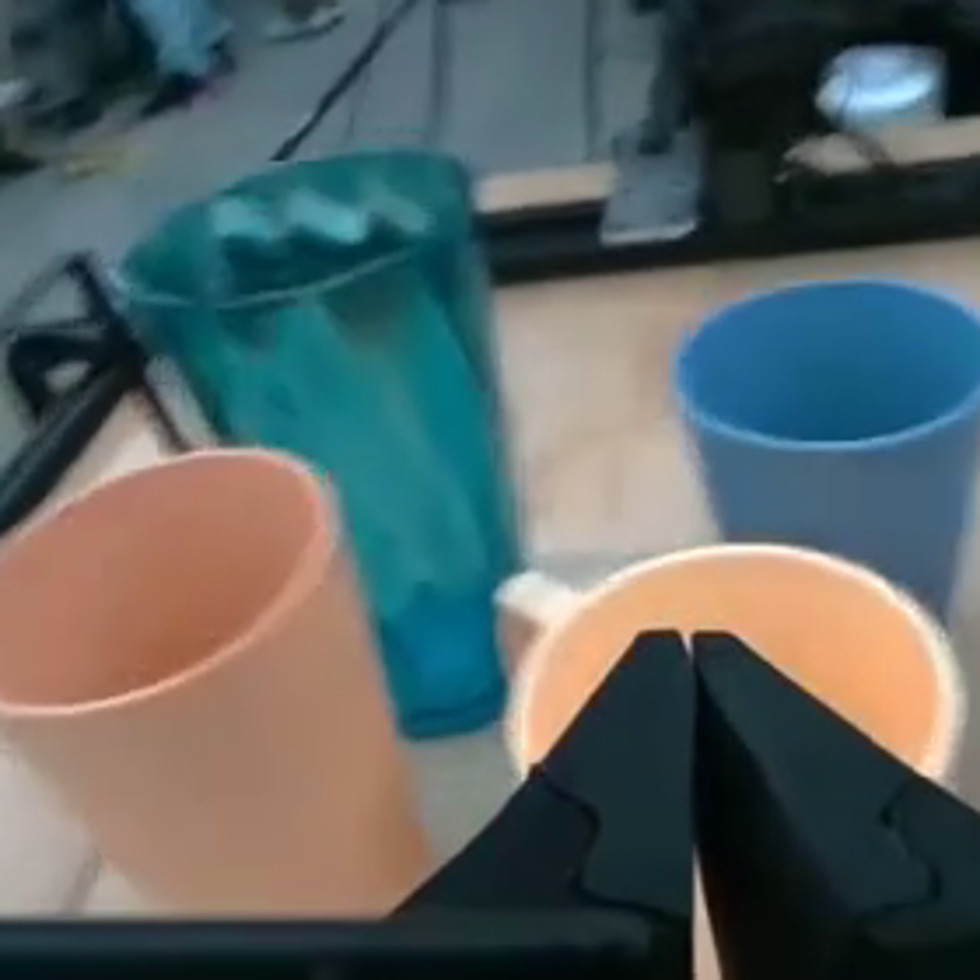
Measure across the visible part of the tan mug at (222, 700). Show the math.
True size ≈ 6.4 cm
Endpoints: (21, 758), (374, 658)
Apparent size = √((374 - 21)² + (758 - 658)²) = 367 px
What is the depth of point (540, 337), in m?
0.632
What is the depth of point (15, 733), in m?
0.193
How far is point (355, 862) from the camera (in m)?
0.237
